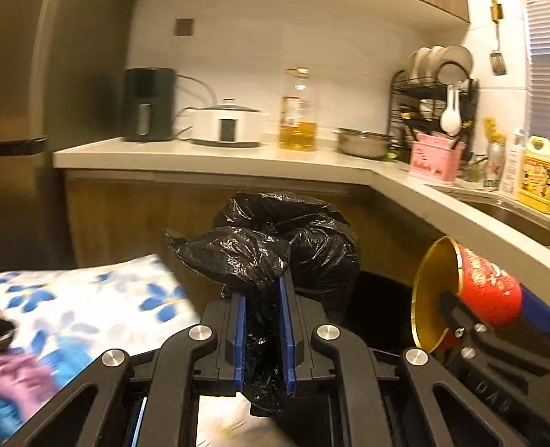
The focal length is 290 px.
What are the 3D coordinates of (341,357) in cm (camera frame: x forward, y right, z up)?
(6.8, 1.8, -3.5)

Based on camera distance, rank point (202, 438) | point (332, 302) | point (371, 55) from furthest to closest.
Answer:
point (371, 55)
point (202, 438)
point (332, 302)

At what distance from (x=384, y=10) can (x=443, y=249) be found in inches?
54.55

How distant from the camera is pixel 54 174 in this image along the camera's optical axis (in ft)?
2.286

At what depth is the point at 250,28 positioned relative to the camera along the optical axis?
3.643 ft

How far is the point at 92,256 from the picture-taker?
83.2 cm

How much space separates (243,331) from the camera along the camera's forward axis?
8.3cm

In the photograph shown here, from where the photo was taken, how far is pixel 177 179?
0.779 meters

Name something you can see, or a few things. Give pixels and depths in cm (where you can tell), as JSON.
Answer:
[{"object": "crumpled black plastic bag", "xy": [294, 242], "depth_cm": 13.2}, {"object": "bin", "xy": [381, 309], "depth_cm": 39.0}, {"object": "grey fridge", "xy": [10, 91]}, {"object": "blue-flowered cloth", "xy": [89, 300], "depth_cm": 36.8}, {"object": "cup", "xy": [483, 286], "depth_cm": 15.2}]

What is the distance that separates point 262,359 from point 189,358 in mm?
48

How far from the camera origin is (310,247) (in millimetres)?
132

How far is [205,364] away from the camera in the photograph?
7.0 cm

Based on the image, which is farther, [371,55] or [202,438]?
[371,55]

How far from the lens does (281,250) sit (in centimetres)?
12.0

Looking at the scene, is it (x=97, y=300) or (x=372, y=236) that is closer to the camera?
(x=97, y=300)

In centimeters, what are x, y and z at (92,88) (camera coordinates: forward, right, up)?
(84.3, -69.5, 50.9)

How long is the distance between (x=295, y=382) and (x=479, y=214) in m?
0.550

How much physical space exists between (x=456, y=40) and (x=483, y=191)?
814 millimetres
